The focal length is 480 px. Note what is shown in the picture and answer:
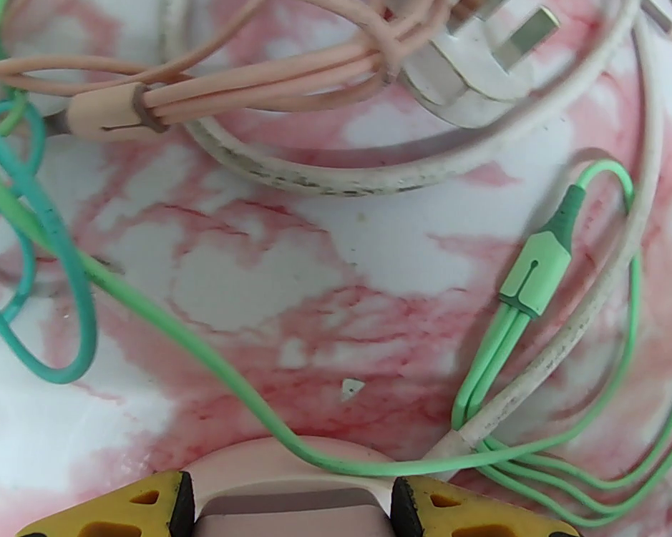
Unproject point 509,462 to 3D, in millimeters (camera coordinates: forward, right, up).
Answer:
(146, 60, -66)

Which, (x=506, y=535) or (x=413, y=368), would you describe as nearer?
(x=506, y=535)

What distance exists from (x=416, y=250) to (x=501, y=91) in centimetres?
4.9

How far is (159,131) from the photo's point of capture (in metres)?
0.097

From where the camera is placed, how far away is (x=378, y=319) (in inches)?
5.15

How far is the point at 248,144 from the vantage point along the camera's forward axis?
11.8 centimetres

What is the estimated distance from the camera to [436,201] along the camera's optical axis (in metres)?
0.129

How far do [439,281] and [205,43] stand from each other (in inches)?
3.45

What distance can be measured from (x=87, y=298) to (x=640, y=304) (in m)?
0.173

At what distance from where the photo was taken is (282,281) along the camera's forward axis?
0.409ft

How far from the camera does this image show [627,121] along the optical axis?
13.9 cm

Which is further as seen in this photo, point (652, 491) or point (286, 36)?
point (652, 491)

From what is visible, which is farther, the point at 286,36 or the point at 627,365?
the point at 627,365

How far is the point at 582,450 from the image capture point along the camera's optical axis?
15.4 centimetres

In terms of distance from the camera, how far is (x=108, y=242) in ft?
0.376

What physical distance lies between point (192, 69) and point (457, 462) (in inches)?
5.21

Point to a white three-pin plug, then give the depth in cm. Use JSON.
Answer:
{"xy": [473, 54], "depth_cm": 10.1}

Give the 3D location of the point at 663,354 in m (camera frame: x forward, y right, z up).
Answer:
(0.157, 0.134, -0.035)

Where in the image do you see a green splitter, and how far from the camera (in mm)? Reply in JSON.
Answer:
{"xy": [534, 269], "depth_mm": 129}
